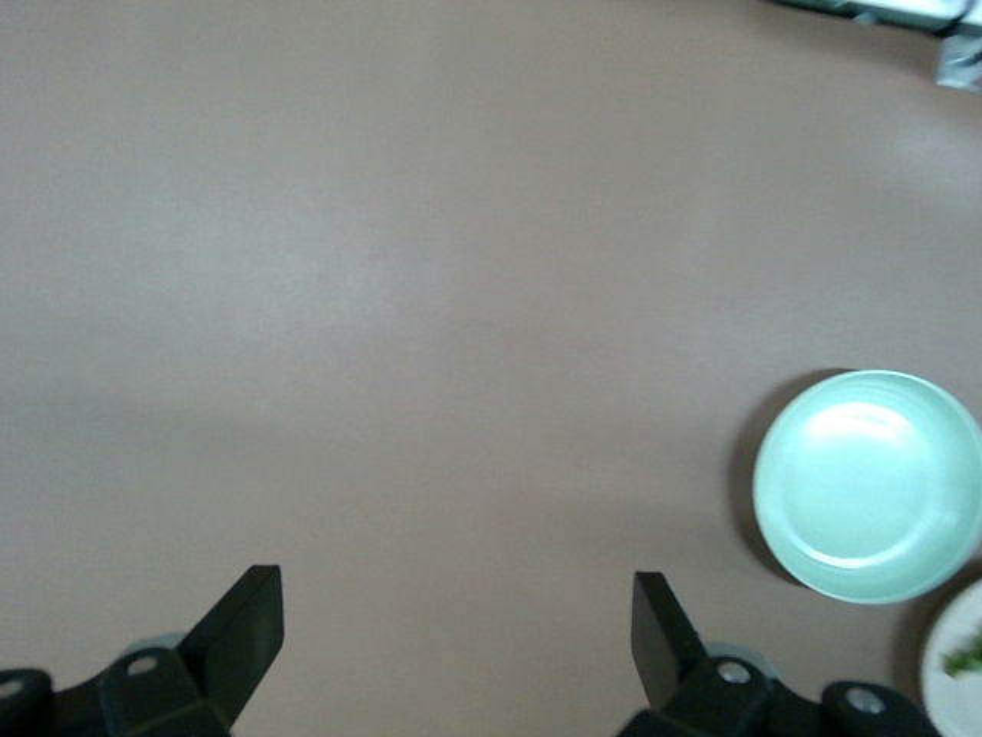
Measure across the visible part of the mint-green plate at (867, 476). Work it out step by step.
Physical size ~ 19.8 cm
Opposite edges: (867, 370), (867, 602)
Apparent size = 602 - 370 = 232 px
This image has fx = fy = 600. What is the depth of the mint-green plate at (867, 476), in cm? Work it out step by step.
Distance = focal length * physical size / apparent size = 600 * 19.8 / 232 = 51.2 cm
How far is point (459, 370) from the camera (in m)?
0.519
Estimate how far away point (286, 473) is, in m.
0.523
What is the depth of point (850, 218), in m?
0.513
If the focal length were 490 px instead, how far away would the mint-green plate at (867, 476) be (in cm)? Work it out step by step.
Distance = focal length * physical size / apparent size = 490 * 19.8 / 232 = 41.8 cm
